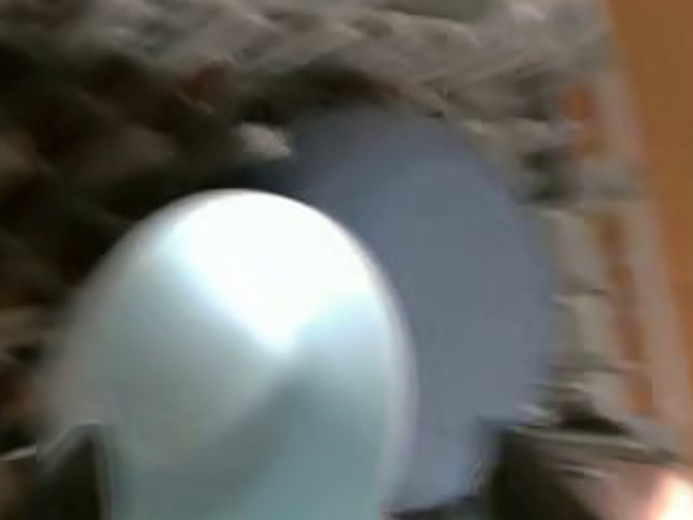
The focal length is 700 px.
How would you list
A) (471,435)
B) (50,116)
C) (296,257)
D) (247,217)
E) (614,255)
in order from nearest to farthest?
(247,217) → (296,257) → (50,116) → (471,435) → (614,255)

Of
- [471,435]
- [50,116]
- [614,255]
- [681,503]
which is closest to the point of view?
[50,116]

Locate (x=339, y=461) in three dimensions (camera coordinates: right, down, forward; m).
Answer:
(-0.003, 0.069, 0.241)

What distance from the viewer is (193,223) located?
20.6 centimetres

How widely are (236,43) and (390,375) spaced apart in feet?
0.679

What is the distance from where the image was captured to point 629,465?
489 mm

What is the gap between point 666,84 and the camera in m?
0.682

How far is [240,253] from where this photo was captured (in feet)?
0.745

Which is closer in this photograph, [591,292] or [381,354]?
[381,354]

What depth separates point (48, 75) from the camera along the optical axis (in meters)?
0.293

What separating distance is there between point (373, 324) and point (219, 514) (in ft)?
0.265

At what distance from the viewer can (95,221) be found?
0.301m

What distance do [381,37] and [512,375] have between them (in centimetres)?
22.1

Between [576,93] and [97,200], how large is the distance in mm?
358

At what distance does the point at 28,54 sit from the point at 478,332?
0.236 metres

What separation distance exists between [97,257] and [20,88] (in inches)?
3.15

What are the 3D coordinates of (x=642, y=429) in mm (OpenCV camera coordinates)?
(210, 120, 512)

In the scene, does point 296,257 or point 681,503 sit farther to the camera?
point 681,503

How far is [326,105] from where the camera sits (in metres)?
0.405

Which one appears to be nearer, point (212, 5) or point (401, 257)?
point (401, 257)

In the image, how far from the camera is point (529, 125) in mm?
526

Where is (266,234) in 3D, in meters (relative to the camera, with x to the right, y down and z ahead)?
(-0.026, -0.009, 0.226)

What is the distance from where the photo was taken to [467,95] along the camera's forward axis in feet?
1.649
